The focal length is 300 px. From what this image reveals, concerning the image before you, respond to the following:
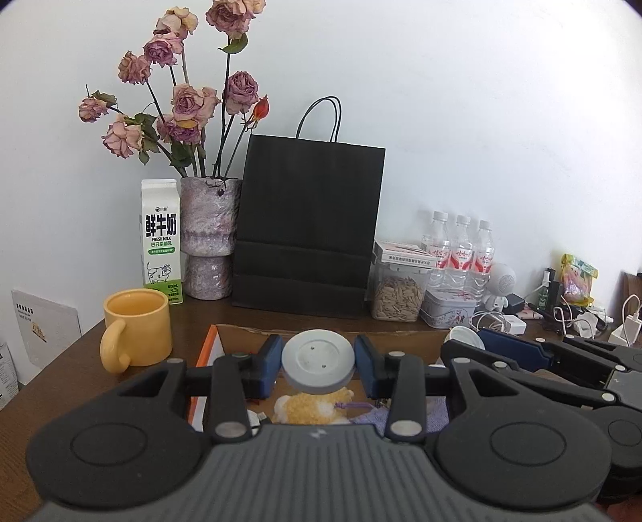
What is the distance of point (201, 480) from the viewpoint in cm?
4.1

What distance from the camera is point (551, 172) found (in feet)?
2.023

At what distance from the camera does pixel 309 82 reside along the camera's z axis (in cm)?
56.3

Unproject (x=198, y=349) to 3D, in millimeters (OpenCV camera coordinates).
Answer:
(-177, 118, 404)

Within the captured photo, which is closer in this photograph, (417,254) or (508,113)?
(417,254)

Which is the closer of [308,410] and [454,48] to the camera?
[308,410]

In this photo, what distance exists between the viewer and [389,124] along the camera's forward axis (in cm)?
59.2

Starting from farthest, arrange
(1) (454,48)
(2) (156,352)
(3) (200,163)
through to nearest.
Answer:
(1) (454,48)
(3) (200,163)
(2) (156,352)

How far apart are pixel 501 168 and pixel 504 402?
2.440 ft

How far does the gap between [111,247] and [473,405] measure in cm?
82.6

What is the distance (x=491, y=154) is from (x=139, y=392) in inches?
30.83

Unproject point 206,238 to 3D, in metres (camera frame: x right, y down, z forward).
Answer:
(-0.210, -0.055, 0.528)

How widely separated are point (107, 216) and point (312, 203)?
54.1 cm

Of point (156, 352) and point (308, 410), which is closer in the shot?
point (308, 410)

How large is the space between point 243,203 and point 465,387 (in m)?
0.511

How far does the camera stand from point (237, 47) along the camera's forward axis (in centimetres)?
32.5

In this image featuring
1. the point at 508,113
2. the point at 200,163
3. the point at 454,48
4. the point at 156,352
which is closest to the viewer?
the point at 156,352

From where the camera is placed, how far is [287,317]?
1.832ft

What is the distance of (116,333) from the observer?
0.932ft

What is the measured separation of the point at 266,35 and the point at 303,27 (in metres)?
0.088

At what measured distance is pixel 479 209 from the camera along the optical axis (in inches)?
25.32

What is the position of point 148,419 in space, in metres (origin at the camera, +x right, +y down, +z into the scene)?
(-0.040, 0.036, 0.056)

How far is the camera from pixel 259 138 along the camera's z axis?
50.5 centimetres
